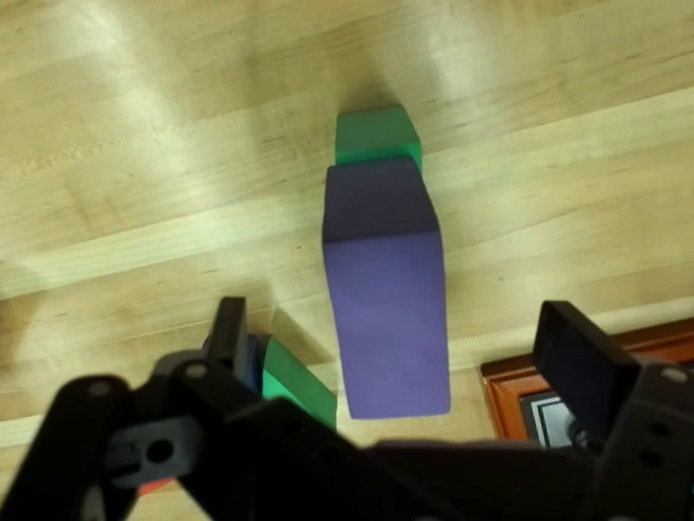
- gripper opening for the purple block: 36mm.
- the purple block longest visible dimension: 100mm.
